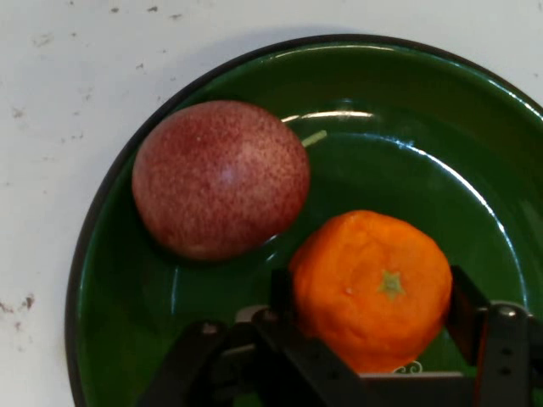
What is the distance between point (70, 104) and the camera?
24.0 cm

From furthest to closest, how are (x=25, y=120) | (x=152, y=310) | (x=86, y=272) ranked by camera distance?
(x=25, y=120) → (x=152, y=310) → (x=86, y=272)

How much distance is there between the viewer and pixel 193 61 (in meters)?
0.251

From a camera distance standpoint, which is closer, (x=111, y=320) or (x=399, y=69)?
(x=111, y=320)

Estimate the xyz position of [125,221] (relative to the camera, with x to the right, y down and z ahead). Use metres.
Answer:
(-0.059, 0.008, 0.208)

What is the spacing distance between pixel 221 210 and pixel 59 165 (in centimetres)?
9.8

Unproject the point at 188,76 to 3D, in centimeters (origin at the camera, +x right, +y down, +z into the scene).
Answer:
(-4.0, -6.1, 24.9)

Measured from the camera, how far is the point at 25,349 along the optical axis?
21.2cm

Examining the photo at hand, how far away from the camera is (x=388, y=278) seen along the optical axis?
0.175 m

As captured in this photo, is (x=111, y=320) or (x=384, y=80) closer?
(x=111, y=320)

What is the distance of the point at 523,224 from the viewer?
0.238 meters

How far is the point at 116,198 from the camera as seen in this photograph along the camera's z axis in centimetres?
20.4

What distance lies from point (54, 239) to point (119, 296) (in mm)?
43

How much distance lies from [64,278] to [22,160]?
0.188 ft

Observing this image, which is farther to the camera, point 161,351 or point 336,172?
point 336,172

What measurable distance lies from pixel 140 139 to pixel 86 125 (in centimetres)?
4.4

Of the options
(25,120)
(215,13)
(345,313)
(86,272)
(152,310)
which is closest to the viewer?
(345,313)

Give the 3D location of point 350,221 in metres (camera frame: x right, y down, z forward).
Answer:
(0.028, 0.007, 0.185)

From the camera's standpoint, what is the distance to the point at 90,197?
0.230 meters

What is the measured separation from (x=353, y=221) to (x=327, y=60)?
83mm

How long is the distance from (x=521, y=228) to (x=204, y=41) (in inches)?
6.87

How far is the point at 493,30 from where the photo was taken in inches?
10.61

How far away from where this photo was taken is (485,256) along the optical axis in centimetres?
23.6
